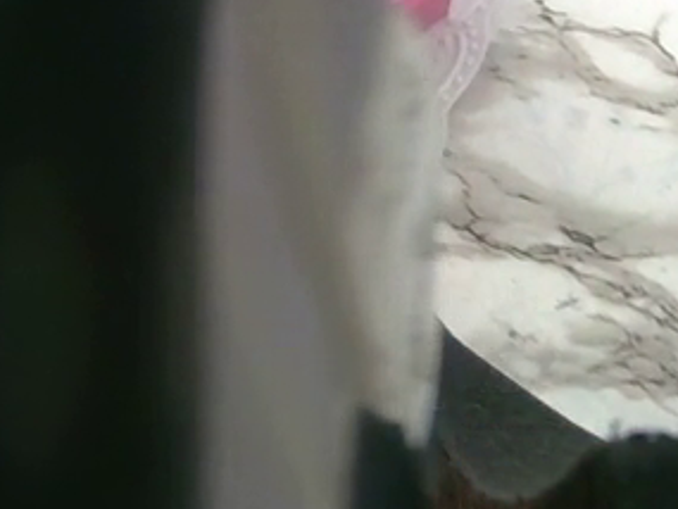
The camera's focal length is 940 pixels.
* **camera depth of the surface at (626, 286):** 0.349 m
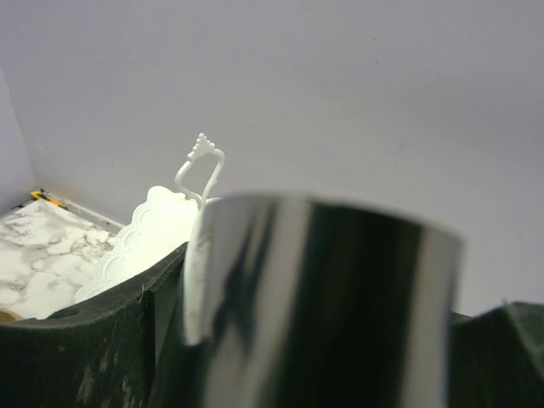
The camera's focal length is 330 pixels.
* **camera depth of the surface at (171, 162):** 0.536 m
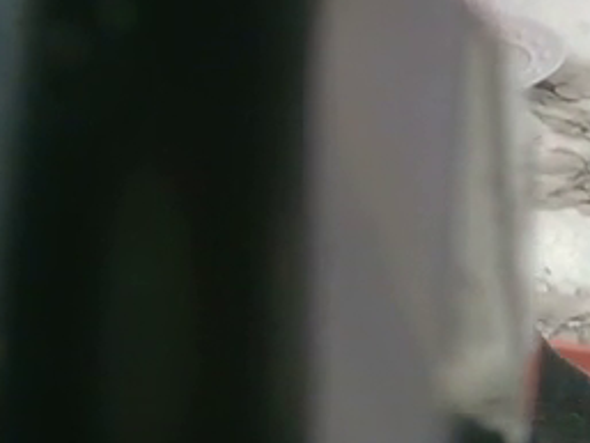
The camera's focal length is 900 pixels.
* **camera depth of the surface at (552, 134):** 0.357 m
